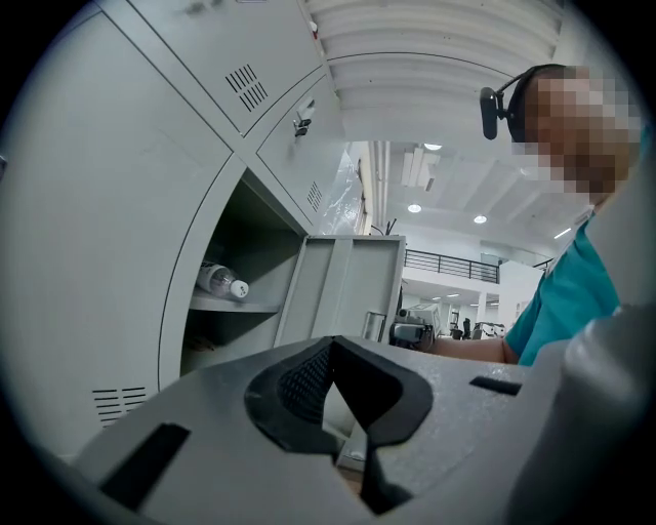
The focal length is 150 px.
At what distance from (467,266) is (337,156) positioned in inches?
271.58

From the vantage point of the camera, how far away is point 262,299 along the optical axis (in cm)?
44.1

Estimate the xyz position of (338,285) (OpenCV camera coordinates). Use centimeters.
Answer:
(2.3, 6.1, 38.1)

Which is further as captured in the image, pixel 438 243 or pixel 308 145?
pixel 438 243

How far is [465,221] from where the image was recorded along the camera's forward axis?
4568mm

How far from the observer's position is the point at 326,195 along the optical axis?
0.474m

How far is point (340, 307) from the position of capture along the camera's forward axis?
37.4cm

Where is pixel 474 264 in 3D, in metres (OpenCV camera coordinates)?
(5.646, 0.111, 4.758)

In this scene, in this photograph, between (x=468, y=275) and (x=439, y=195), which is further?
(x=468, y=275)

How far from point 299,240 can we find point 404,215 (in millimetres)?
6299

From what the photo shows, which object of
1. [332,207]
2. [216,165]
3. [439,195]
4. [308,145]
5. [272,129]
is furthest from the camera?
[439,195]

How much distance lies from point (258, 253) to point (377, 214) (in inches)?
241.35

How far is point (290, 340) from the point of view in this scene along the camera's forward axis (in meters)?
0.380

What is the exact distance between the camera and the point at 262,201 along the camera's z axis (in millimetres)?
282

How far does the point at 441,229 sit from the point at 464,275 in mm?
2073

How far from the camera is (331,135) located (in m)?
0.425

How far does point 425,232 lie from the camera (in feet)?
18.843

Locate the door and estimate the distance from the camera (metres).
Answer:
[343,283], 0.381 metres
